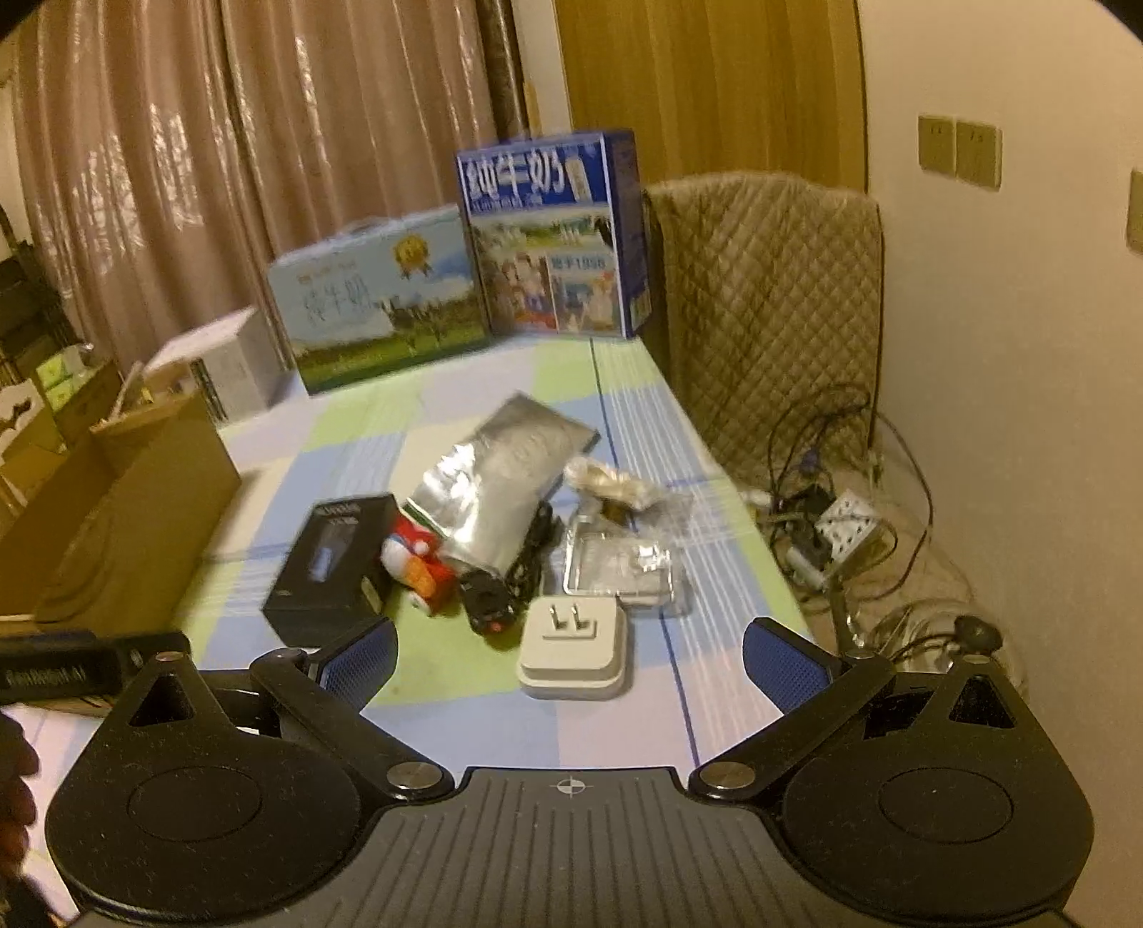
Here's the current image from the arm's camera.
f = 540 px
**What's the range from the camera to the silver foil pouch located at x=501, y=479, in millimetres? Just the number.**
427

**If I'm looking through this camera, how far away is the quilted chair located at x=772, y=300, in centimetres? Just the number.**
75.5

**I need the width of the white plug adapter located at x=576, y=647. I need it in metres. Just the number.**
0.066

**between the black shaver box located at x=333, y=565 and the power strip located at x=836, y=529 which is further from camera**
power strip

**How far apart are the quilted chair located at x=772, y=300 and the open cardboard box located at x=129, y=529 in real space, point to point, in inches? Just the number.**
34.5

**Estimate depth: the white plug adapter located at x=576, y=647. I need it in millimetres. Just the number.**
302

